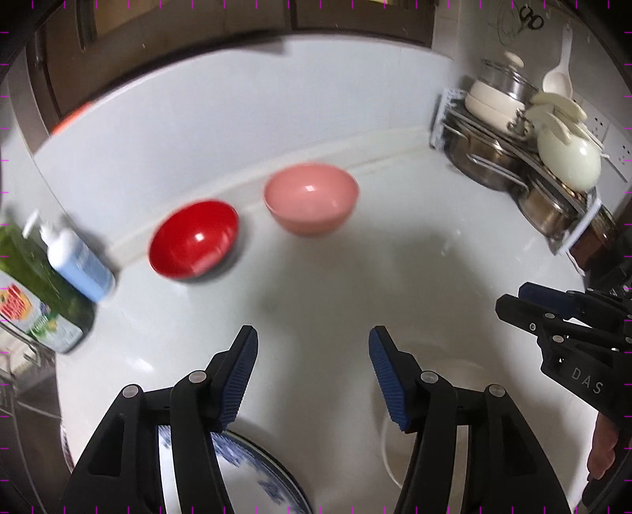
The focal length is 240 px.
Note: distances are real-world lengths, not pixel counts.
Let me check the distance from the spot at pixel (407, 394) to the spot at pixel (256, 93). They're about 33.7 cm apart.
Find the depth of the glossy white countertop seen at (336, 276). Looks like 28.5 cm.
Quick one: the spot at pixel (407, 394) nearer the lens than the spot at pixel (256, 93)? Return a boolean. true
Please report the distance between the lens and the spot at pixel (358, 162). Depth: 41.2 cm.
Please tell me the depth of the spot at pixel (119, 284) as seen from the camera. Its depth is about 28.3 cm.
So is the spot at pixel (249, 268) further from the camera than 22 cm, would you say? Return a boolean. true
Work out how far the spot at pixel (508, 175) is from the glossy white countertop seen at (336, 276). About 39.4 cm.
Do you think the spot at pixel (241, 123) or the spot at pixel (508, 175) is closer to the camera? The nearer one is the spot at pixel (241, 123).
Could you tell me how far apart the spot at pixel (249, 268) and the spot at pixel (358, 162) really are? They're about 28.0 cm apart.
